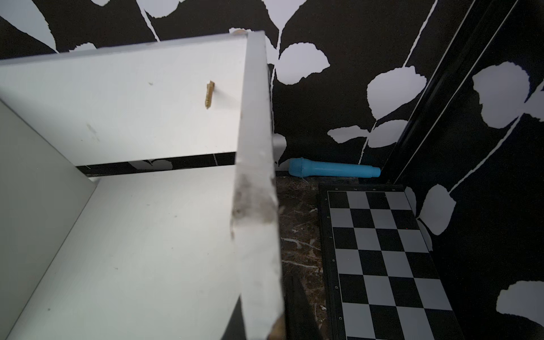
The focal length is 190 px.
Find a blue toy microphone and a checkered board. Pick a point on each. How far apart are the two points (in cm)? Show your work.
Blue toy microphone: pixel (303, 168), depth ≈ 47.2 cm
Checkered board: pixel (388, 301), depth ≈ 29.5 cm
Offset across the image ≈ 22.2 cm
Depth offset = 47.2 - 29.5 = 17.7 cm
Total distance = sqrt(offset across the image^2 + depth offset^2) = sqrt(22.2^2 + 17.7^2) = 28.4 cm
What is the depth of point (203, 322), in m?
0.133
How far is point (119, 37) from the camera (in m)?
0.314
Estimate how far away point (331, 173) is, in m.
0.481
